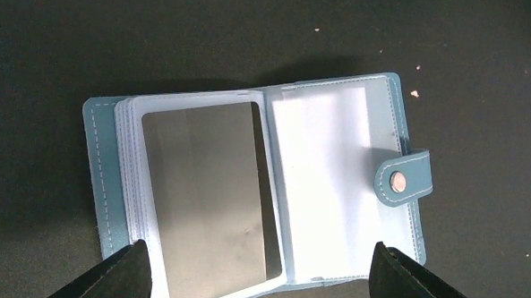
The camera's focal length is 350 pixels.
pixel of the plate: not in the image
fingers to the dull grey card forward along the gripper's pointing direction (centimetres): 5.8
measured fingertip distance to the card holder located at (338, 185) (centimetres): 8.6
